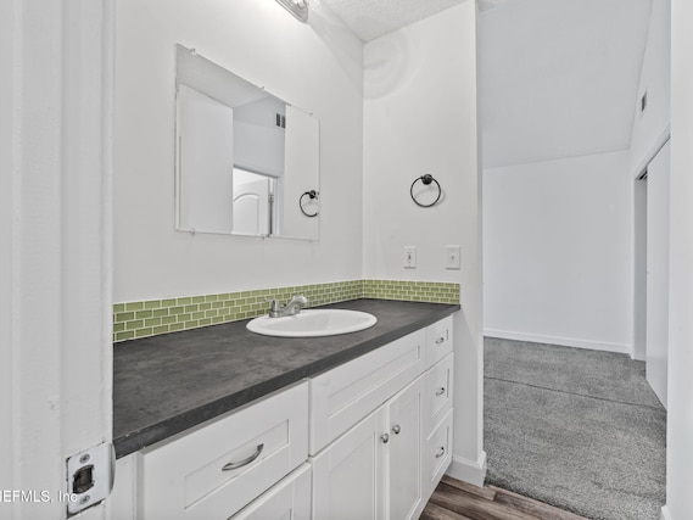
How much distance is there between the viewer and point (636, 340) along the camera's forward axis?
380 centimetres

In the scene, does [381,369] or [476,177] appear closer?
[381,369]

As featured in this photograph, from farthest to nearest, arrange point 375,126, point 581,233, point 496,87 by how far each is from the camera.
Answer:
point 581,233, point 496,87, point 375,126

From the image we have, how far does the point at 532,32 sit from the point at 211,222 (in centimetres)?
300

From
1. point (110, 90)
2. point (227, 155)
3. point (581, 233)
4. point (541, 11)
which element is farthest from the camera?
point (581, 233)

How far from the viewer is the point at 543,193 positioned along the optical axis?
14.6 ft

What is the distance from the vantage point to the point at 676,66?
138 centimetres

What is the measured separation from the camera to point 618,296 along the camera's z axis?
4059 mm

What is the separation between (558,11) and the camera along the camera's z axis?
8.97 ft

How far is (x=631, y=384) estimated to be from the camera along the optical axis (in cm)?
311

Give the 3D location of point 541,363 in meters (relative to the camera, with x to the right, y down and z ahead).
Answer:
(1.89, 1.01, 3.66)

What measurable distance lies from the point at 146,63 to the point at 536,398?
10.1 ft

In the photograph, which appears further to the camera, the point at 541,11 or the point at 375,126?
the point at 541,11

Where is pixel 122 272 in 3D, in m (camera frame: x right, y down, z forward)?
(-0.68, 0.04, 1.10)

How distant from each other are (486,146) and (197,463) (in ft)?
14.8

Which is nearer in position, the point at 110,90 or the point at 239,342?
the point at 110,90

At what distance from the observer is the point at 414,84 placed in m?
2.10

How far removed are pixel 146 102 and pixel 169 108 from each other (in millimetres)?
83

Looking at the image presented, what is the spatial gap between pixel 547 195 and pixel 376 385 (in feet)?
13.4

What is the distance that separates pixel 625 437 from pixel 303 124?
256 cm

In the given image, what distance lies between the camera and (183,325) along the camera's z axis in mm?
1250

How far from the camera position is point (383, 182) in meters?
2.22

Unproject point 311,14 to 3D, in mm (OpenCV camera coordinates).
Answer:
(-184, -1257, 1880)
